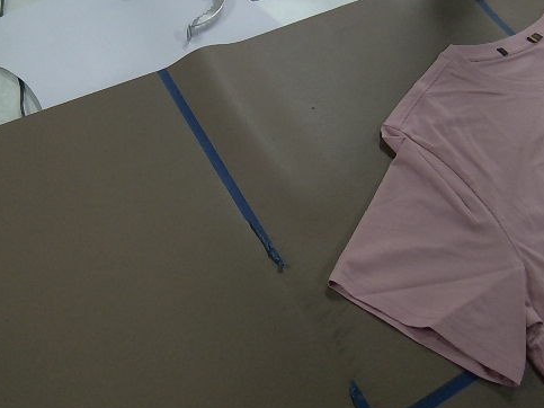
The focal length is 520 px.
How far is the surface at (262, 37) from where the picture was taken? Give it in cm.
58.5 centimeters

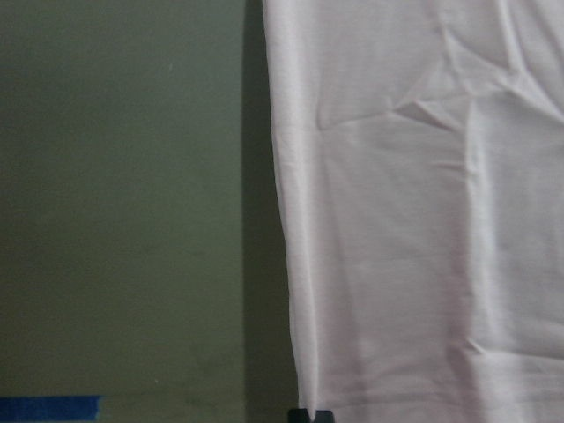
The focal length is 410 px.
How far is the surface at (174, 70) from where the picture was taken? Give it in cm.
18.0 centimeters

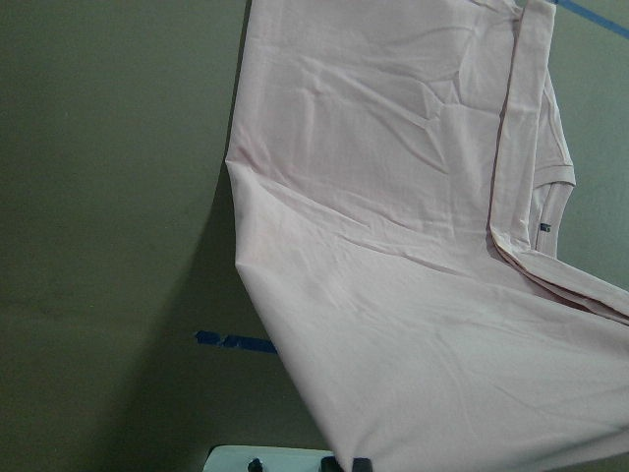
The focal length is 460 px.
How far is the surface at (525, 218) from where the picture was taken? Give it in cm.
45.4 centimeters

